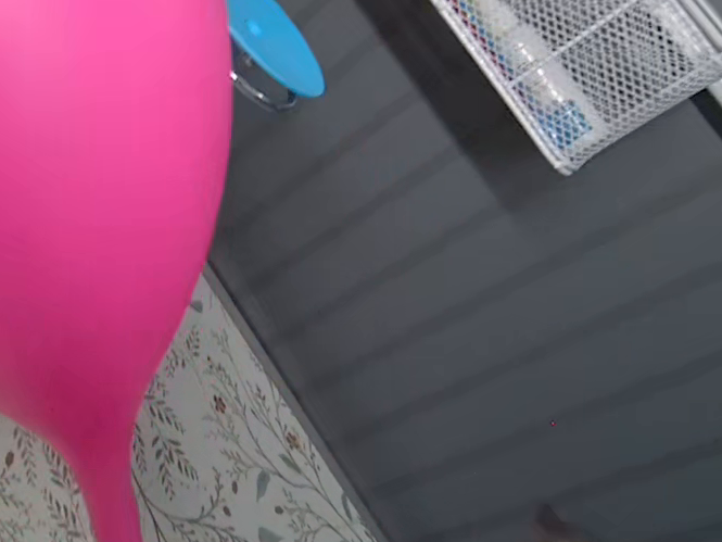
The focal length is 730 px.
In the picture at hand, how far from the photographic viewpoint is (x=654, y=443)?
2.311 feet

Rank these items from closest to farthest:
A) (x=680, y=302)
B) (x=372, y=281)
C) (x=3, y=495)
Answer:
1. (x=3, y=495)
2. (x=680, y=302)
3. (x=372, y=281)

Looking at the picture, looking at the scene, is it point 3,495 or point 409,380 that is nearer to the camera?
point 3,495

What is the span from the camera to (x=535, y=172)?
650 mm

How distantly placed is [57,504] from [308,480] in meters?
0.279

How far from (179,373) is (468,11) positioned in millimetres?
368

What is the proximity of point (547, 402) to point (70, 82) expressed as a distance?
2.205ft

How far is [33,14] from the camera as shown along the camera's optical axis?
0.080 metres

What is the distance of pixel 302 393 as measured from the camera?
0.806m

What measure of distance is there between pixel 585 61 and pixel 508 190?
17.0cm

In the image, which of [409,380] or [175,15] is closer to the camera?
[175,15]

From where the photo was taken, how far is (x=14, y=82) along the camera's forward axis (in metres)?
0.081

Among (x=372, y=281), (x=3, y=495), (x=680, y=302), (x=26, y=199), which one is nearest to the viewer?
(x=26, y=199)

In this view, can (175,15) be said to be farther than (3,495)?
No

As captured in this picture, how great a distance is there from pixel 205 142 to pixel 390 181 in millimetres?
588

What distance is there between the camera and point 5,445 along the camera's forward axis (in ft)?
1.582

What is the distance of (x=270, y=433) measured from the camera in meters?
0.712

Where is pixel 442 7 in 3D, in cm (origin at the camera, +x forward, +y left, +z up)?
(49.1, -5.1, 16.4)

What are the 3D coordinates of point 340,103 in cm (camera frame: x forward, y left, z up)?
(67.8, 2.2, 14.5)

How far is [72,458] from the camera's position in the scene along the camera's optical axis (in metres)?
0.122

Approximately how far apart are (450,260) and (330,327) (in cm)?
14.0

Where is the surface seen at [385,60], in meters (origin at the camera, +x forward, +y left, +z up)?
(0.653, -0.019, 0.175)

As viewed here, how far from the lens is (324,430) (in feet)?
2.663
